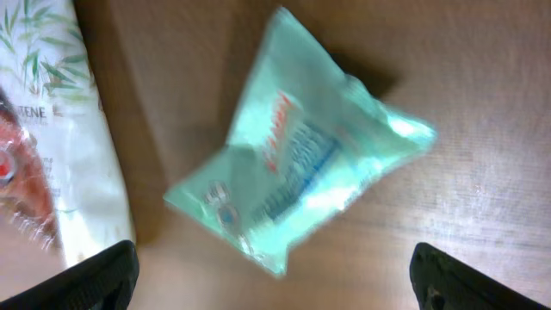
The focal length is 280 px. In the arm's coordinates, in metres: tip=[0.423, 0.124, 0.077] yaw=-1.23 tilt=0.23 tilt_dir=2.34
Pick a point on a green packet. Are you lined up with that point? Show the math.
Green packet: pixel (318, 140)
Where the gripper would land: (290, 190)
Error right in the picture ≈ 0.010 m
Error up in the picture ≈ 0.024 m
Picture right, in the arm's axes = (cos(yaw), sin(yaw)) = (cos(-1.23), sin(-1.23)) = (0.334, -0.942)
Picture up, in the arm's axes = (-sin(yaw), cos(yaw)) = (0.942, 0.334)
Move = error right * picture right + error up * picture up = 0.010 * (0.334, -0.942) + 0.024 * (0.942, 0.334) = (0.026, -0.001) m
Target = tip + move = (0.423, 0.124) + (0.026, -0.001) = (0.449, 0.123) m
Distance to move = sqrt(0.026^2 + (-0.001)^2) = 0.026 m
Lined up (within 0.02 m)? 0.026 >= 0.02, so no
